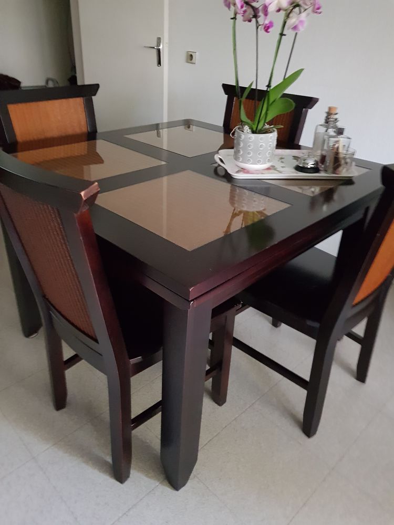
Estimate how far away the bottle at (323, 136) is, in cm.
142.5
